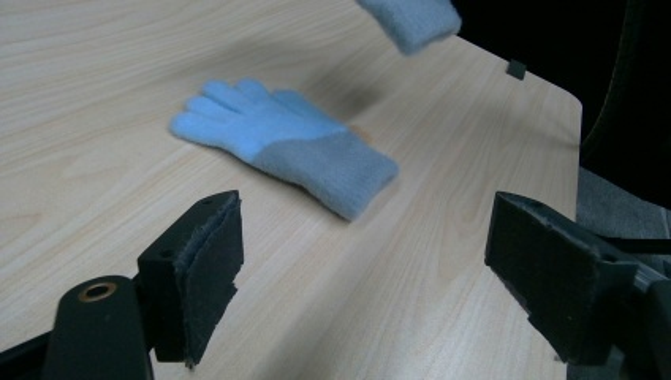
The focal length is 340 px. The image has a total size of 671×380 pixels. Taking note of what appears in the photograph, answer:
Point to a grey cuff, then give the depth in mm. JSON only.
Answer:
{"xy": [285, 146], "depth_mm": 195}

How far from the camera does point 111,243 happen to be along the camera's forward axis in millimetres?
149

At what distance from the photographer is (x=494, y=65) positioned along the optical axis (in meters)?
0.398

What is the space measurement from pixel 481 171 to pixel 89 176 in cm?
24.4

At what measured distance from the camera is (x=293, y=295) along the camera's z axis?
154 mm

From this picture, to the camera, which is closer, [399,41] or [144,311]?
[144,311]

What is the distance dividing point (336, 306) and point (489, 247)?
8.1 centimetres

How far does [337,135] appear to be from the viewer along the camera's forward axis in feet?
0.713

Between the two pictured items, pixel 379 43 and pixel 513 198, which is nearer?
pixel 513 198

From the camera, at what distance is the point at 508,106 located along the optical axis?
335 millimetres

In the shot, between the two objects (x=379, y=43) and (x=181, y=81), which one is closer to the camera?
(x=181, y=81)

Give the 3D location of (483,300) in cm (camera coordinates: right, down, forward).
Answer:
(7.6, 5.7, 17.7)

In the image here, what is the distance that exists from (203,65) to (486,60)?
31.8 cm

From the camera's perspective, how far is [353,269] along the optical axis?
0.170 metres

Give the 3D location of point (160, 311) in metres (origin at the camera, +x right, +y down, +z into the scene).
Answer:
(-0.033, 0.023, 0.065)

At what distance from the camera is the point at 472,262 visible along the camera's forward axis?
0.192 metres

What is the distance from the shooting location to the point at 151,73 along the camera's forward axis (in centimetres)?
23.0

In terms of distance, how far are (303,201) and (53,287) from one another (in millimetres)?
113
